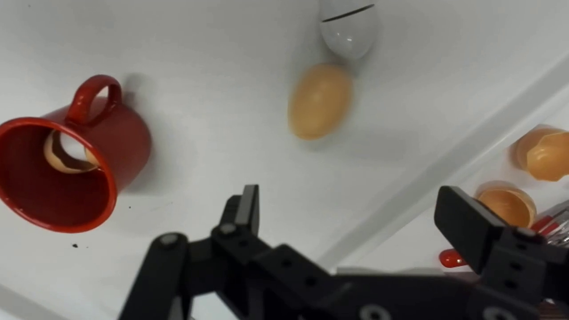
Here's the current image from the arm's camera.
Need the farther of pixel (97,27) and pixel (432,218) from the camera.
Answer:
Pixel (432,218)
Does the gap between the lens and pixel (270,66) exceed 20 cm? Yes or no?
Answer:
Yes
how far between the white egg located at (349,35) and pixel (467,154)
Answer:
15.8 cm
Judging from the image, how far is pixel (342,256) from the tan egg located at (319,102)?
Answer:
17.8 cm
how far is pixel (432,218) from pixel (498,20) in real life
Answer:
18.8 cm
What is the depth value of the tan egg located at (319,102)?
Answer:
24.5 cm
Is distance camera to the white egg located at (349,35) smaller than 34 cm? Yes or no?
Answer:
Yes
